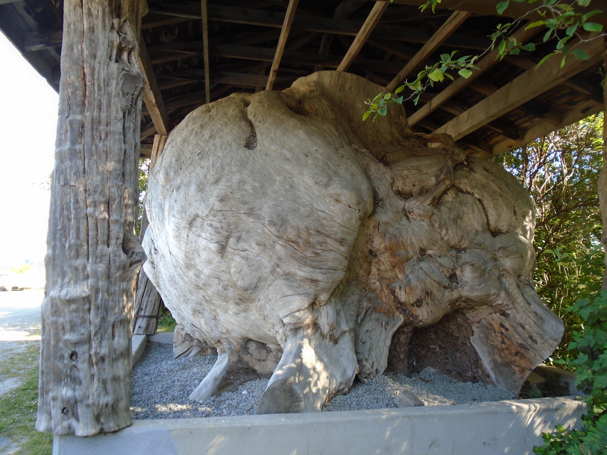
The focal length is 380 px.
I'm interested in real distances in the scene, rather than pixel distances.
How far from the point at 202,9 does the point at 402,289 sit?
10.5 feet

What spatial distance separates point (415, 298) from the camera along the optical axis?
3.71m

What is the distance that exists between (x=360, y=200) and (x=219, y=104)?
175 centimetres

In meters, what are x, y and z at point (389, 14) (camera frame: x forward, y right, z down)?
(4.21, 0.94, -2.33)

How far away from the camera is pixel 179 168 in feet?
12.1

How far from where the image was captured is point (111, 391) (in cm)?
232

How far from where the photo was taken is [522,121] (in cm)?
606

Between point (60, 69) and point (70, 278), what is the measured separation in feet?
8.06

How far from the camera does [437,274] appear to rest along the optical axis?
379 centimetres

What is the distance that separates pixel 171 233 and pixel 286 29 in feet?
7.35

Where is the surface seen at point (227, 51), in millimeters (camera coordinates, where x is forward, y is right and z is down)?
(4660, -924, -2134)

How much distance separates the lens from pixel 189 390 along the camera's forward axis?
3.60 meters

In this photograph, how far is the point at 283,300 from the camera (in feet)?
10.6

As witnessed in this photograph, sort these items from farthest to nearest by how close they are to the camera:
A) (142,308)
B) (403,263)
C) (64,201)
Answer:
(142,308) → (403,263) → (64,201)

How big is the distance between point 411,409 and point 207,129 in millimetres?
2980

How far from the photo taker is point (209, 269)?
134 inches

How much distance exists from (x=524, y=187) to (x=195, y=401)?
461cm

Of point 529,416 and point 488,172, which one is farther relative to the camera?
point 488,172

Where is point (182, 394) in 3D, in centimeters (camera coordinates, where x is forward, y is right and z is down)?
(349, -110, 151)

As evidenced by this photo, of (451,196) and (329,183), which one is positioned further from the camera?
(451,196)

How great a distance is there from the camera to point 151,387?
3.54 metres

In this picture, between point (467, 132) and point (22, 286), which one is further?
point (22, 286)

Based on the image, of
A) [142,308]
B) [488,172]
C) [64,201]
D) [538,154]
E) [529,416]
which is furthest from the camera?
[538,154]
